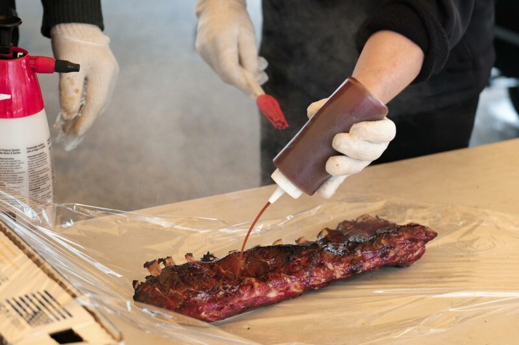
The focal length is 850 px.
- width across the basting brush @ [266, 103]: 2.9 centimeters.
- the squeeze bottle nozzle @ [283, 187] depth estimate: 100.6 centimeters.
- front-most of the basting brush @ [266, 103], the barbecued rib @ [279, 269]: The barbecued rib.
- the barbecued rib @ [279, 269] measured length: 38.2 centimeters.
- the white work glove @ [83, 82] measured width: 8.4 centimeters.
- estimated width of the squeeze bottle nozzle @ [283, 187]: 4.0 centimeters.
